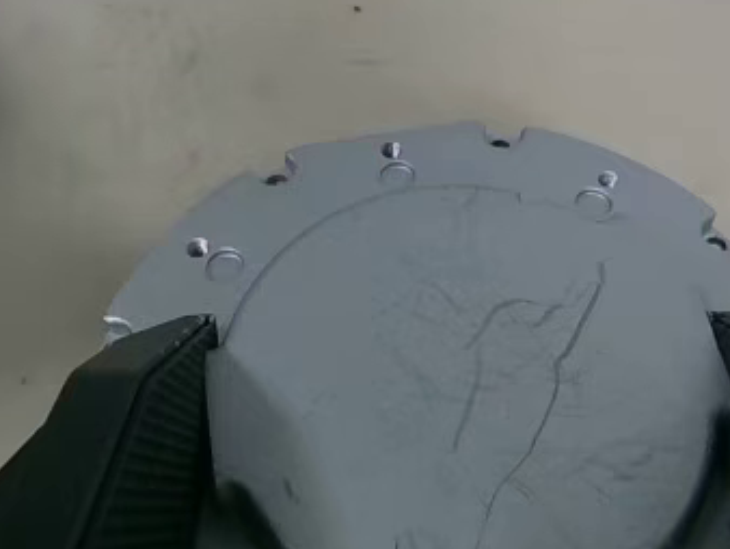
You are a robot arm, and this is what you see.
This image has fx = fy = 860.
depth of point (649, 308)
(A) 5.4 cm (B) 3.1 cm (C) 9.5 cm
C
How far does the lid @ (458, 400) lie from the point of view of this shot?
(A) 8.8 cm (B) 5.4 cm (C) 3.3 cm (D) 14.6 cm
A
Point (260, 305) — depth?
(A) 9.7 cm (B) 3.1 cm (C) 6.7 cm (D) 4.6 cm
A
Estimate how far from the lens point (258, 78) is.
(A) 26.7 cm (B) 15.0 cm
B
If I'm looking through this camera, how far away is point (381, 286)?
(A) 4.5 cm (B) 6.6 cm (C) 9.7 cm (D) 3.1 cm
C
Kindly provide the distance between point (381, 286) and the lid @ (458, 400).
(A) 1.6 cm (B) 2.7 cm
A
